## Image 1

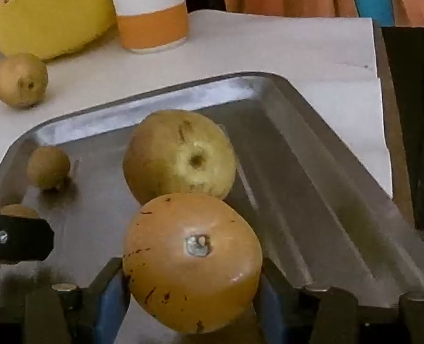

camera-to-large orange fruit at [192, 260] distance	121 mm
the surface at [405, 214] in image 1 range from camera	215 mm
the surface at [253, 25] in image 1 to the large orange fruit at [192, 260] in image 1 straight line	439 mm
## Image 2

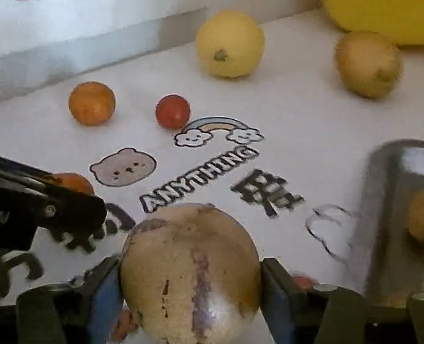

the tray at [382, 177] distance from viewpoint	255 mm
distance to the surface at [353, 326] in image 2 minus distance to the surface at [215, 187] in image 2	-180 mm
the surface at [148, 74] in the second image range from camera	371 mm
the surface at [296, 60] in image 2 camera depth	412 mm
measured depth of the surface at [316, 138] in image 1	237 mm
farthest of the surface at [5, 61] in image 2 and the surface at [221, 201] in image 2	the surface at [5, 61] in image 2
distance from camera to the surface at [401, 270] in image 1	154 mm
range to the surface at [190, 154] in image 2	282 mm
